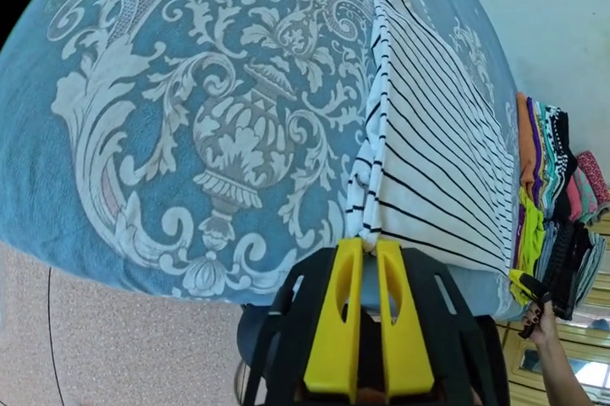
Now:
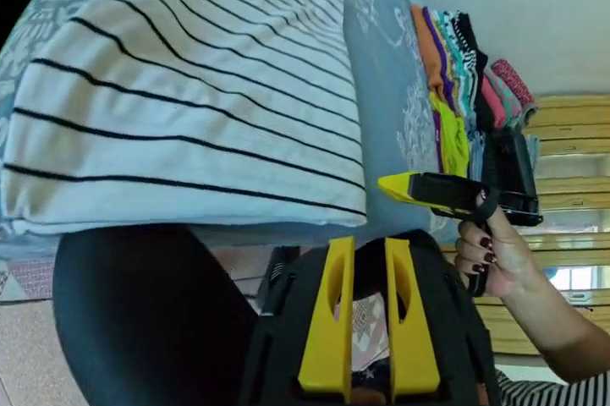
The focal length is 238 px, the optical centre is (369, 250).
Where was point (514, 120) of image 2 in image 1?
[588, 216]
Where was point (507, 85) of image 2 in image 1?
[588, 180]
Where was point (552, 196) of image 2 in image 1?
[609, 293]
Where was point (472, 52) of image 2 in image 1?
[565, 156]
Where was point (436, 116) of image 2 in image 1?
[521, 211]
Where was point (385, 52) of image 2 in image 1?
[496, 162]
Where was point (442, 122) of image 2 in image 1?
[526, 218]
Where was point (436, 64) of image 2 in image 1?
[531, 161]
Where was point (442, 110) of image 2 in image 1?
[528, 206]
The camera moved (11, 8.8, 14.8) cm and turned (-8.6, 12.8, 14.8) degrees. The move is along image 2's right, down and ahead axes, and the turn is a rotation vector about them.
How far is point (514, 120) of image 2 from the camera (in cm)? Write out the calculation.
Same point in image 1: (588, 216)
Lens distortion: too large to triangulate
Estimated depth ≈ 120.3 cm
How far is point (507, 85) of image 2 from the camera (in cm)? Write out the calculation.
Same point in image 1: (588, 180)
Lens distortion: too large to triangulate
Estimated depth ≈ 113.4 cm
